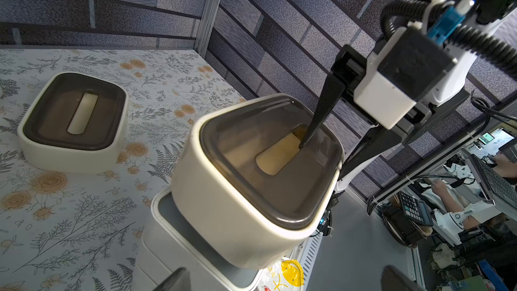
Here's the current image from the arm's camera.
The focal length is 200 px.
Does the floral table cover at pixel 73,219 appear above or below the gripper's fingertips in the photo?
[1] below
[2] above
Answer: [2] above
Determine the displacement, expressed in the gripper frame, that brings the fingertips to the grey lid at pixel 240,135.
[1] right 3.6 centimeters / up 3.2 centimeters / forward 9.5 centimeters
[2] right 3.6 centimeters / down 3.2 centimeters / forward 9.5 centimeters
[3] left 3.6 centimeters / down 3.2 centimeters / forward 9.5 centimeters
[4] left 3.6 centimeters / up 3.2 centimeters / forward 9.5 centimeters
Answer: [4] left 3.6 centimeters / up 3.2 centimeters / forward 9.5 centimeters
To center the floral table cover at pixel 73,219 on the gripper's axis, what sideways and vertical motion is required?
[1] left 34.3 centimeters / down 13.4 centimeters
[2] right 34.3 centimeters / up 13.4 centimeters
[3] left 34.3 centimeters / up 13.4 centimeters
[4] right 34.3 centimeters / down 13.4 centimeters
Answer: [1] left 34.3 centimeters / down 13.4 centimeters
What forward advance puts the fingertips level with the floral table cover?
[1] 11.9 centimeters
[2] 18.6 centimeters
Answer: [2] 18.6 centimeters
